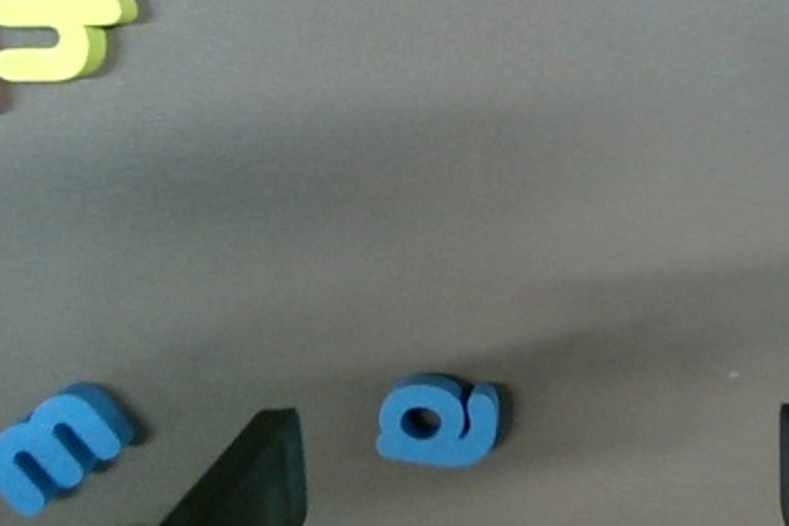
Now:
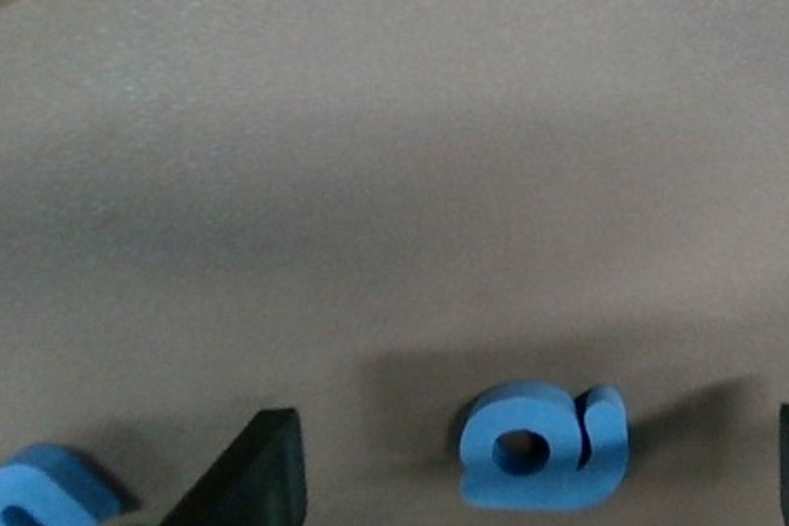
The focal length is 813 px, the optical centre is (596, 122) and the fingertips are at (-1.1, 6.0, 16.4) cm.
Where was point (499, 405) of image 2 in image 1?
[409, 388]
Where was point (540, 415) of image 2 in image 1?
[437, 399]
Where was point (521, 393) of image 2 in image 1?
[424, 381]
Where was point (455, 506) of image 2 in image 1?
[372, 456]
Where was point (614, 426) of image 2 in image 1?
[488, 412]
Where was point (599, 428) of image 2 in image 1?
[477, 412]
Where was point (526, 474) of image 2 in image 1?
[423, 438]
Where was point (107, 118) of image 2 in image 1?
[163, 139]
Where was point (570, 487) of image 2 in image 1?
[454, 450]
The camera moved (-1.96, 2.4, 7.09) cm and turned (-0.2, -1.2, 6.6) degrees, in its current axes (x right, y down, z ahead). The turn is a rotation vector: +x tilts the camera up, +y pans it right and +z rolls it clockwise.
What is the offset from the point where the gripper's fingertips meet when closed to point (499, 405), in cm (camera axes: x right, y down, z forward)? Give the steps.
Same point in image 1: (409, 388)
Lens distortion: small
Corrected for the turn = (409, 388) rotated by (0.2, 1.2, -6.6) degrees = (458, 402)
Disparity in x = 458 - 499 = -41 px
Pixels from centre = 458 - 596 = -138 px
Depth = (focal length * move right - pixels from centre * move ahead) / disparity = (813 * (-1.96) - (-138) * 7.09) / (-41) = (-1593.48 - (-978.42)) / (-41) = -615.06 / (-41) = 15.0 cm
Right of the camera = (x - centre x) * depth / focal length = (499 - 596) * 15.0 / 813 = -1.8 cm
Down from the camera = (y - centre y) * depth / focal length = (405 - 122) * 15.0 / 813 = 5.2 cm
Offset = (right, down, depth) - fingertips = (-1.8, 5.2, 15.0) - (-1.1, 6.0, 16.4) = (-0.7, -0.8, -1.4) cm
If I closed now, would that point be between the fingertips? yes
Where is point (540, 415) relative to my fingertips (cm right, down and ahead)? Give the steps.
Same point in image 1: (437, 399)
Lens distortion: small
Corrected for the turn = (437, 399) rotated by (0.2, 1.2, -6.6) degrees = (487, 410)
Disparity in x = 487 - 540 = -53 px
Pixels from centre = 487 - 596 = -109 px
Depth = (focal length * move right - pixels from centre * move ahead) / disparity = (813 * (-1.96) - (-109) * 7.09) / (-53) = (-1593.48 - (-772.81)) / (-53) = -820.67 / (-53) = 15.5 cm
Right of the camera = (x - centre x) * depth / focal length = (540 - 596) * 15.5 / 813 = -1.1 cm
Down from the camera = (y - centre y) * depth / focal length = (415 - 122) * 15.5 / 813 = 5.6 cm
Offset = (right, down, depth) - fingertips = (-1.1, 5.6, 15.5) - (-1.1, 6.0, 16.4) = (0.0, -0.4, -0.9) cm
If I closed now, would that point be between the fingertips? yes
